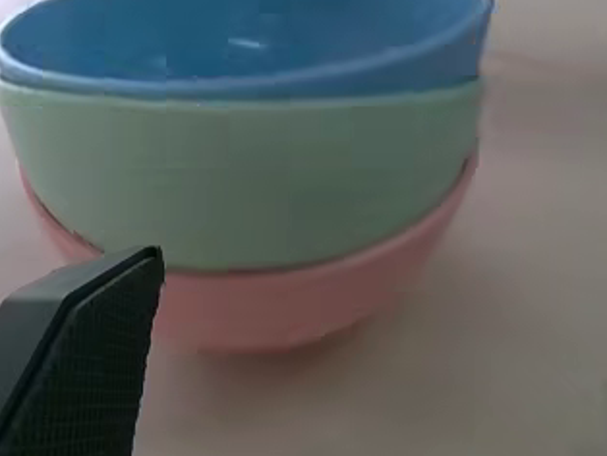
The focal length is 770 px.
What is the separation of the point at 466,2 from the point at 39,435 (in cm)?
15.6

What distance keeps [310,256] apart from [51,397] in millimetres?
100

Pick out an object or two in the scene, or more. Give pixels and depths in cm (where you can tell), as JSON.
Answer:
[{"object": "pink bowl", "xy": [294, 294], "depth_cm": 17.2}, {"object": "blue bowl", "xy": [244, 24]}, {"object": "green bowl", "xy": [236, 172], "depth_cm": 15.2}]

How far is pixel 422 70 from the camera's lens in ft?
0.53

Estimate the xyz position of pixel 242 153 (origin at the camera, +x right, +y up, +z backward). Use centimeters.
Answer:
(-1.2, 1.5, -15.0)

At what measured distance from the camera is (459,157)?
0.597 ft

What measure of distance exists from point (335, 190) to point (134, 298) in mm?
73

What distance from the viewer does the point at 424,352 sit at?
208 millimetres

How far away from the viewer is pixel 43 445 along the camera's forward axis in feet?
0.22

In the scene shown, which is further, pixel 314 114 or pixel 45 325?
pixel 314 114

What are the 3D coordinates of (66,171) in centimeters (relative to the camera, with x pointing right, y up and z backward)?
(-4.9, 1.2, -16.3)

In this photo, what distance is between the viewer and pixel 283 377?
0.665 feet

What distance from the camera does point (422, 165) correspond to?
168 mm

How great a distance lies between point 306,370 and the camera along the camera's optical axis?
20.4cm

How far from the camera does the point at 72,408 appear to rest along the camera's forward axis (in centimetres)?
7.3

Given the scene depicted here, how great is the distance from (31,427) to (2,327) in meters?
0.01
